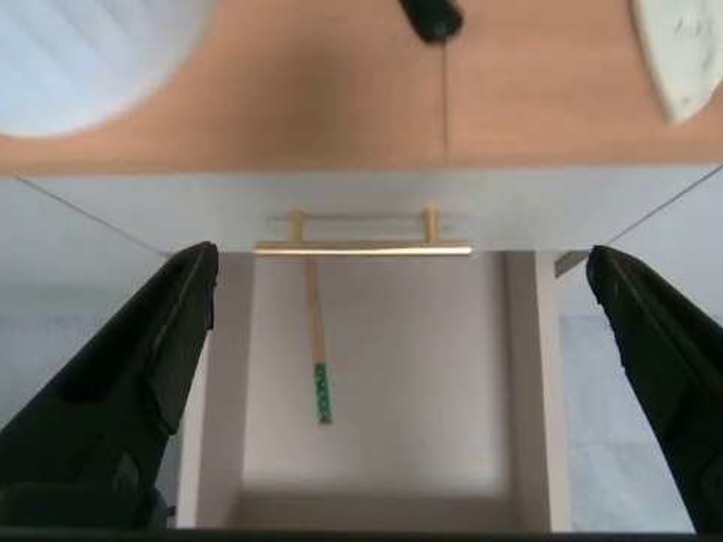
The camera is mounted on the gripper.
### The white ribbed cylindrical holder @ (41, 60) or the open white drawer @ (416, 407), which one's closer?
The white ribbed cylindrical holder sits closer.

